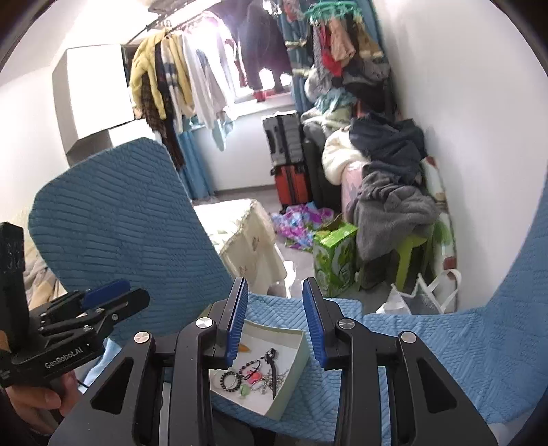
What's the depth of the surface at (447,218) in this frame?
a: 645 mm
b: 425 mm
a

Measured from the camera, is the surface at (135,305) farther than the surface at (385,84)?
a: No
b: Yes
a

Between the surface at (210,78) and the surface at (447,218), what's the distance?
a: 1556 mm
b: 3399 mm
a

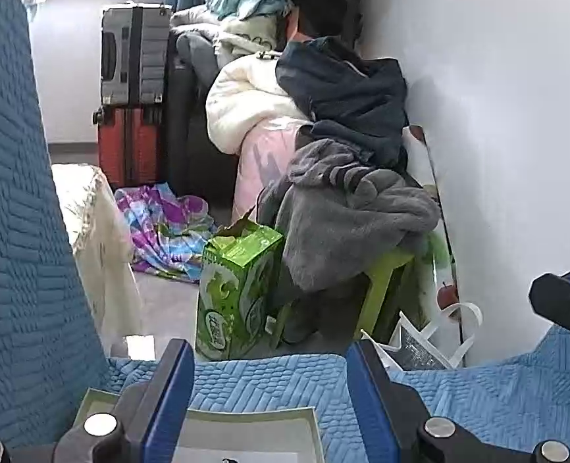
What's the depth of the surface at (474,328) in this frame?
a: 1538 mm
b: 912 mm
c: 320 mm
d: 540 mm
b

Measured from the camera, is the surface at (138,112) farther than the surface at (20,99)?
a: Yes
b: No
a

Between the surface at (437,252) and the surface at (138,112), what's the distance?
a: 2777 mm
b: 1178 mm
c: 4263 mm
d: 1809 mm
b

